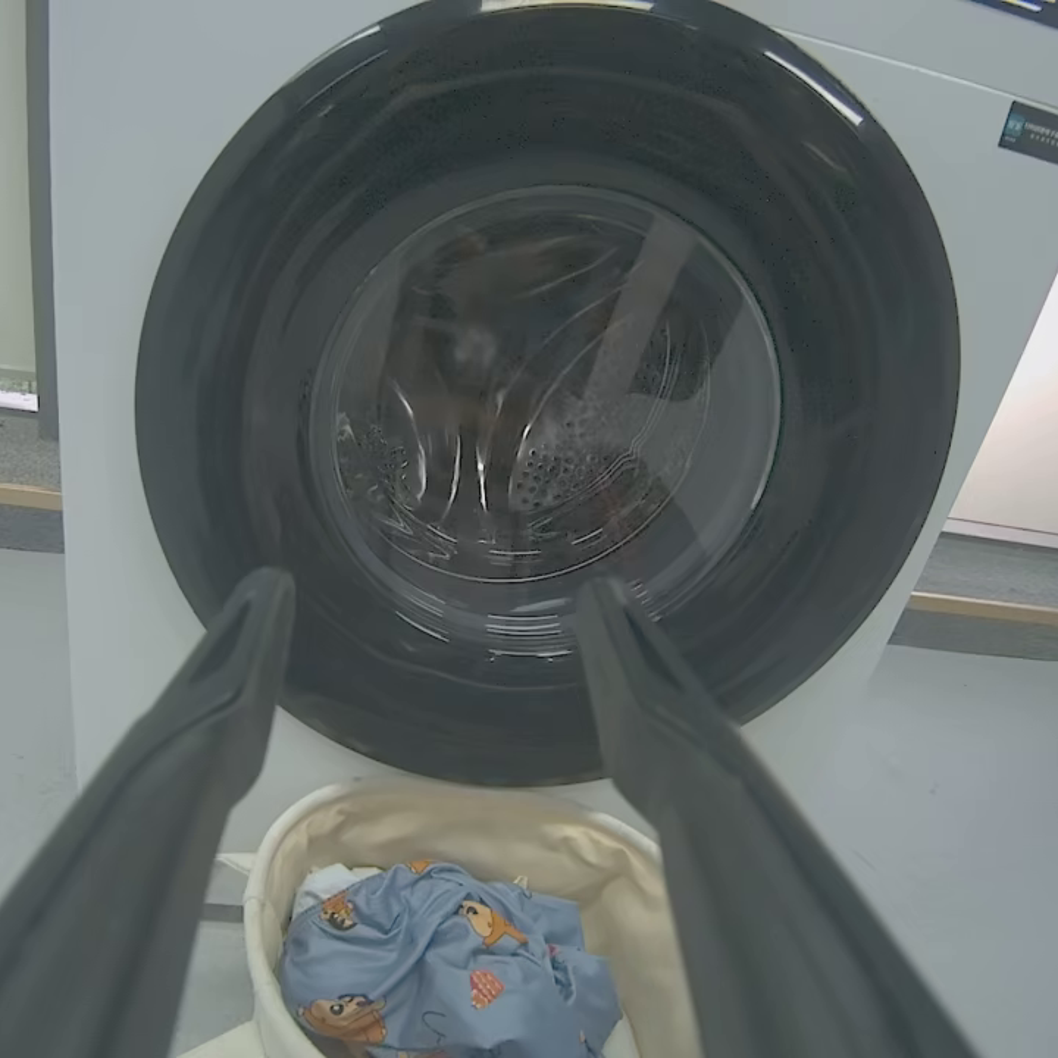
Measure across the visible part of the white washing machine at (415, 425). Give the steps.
Real span ~ 59.7 cm
Edges: (62, 425), (986, 425)
Span in the image = 986 - 62 = 924 px
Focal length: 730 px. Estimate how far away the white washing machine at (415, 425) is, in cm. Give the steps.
Distance = focal length * real span / span in the image = 730 * 59.7 / 924 = 47.2 cm
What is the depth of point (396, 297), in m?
0.44
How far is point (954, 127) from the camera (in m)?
0.40
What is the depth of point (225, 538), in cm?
44.4
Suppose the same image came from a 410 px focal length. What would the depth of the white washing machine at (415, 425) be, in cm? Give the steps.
Distance = focal length * real span / span in the image = 410 * 59.7 / 924 = 26.5 cm
